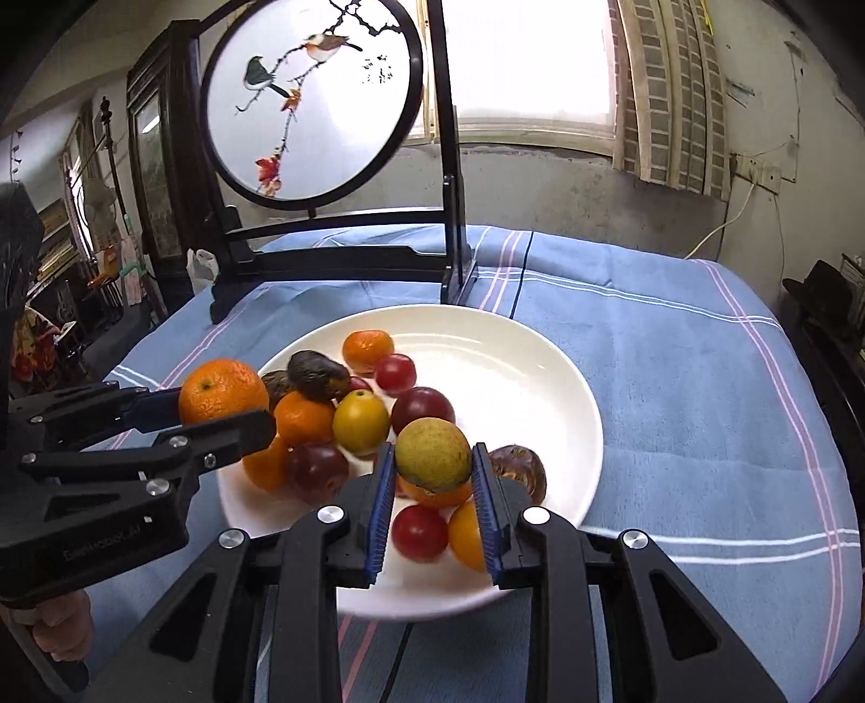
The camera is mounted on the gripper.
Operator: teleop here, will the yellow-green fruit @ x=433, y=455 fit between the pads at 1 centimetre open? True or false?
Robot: false
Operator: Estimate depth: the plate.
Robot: 24.9 centimetres
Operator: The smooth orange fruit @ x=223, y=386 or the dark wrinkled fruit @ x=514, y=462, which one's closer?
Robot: the smooth orange fruit
